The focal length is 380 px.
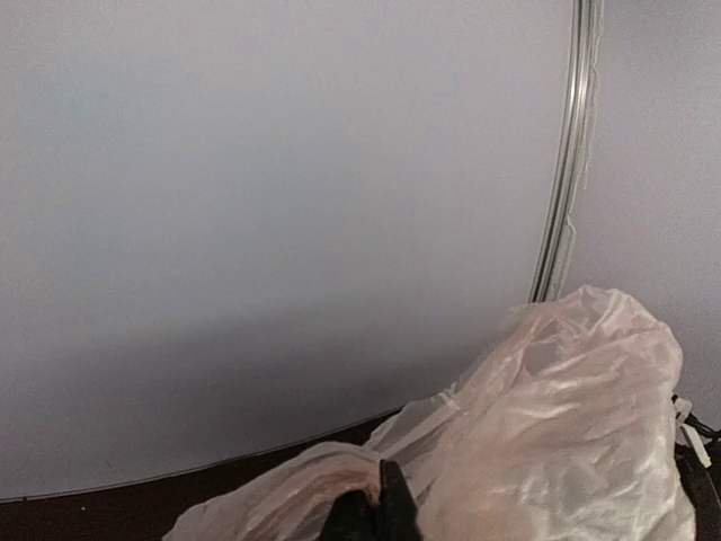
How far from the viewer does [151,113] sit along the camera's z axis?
0.325 meters

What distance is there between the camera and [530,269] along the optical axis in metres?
0.747

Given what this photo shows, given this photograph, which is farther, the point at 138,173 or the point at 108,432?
the point at 108,432

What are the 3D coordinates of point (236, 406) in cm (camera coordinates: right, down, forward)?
(-20.0, 18.4, 52.2)

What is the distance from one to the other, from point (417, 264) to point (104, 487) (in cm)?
63.4

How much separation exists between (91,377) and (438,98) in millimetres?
603

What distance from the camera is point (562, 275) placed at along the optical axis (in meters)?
0.743

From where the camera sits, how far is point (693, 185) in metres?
0.453

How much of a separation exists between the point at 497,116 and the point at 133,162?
1.710ft

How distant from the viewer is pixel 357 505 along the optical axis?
0.070m

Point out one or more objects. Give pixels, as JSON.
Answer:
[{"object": "bag", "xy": [563, 428]}]

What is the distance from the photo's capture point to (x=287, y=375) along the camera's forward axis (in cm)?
54.8

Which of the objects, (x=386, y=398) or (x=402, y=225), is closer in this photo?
(x=402, y=225)

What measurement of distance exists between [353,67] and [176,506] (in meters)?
0.658

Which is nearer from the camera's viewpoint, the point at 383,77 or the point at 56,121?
the point at 56,121

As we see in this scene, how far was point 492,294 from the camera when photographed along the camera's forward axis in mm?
712

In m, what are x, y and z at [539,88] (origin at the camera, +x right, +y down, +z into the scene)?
(0.299, -0.343, 0.566)

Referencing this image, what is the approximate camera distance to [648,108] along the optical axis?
0.494m
